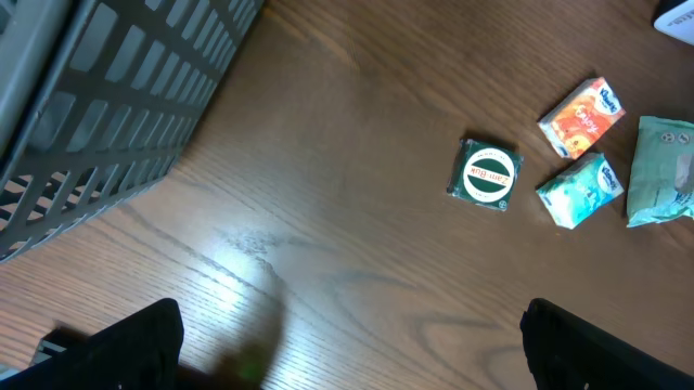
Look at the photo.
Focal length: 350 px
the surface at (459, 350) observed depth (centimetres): 41.4
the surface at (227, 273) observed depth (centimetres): 38.1
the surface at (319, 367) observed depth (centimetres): 40.3
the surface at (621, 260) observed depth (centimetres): 41.8
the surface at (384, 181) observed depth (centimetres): 38.3
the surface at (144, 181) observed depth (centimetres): 28.3
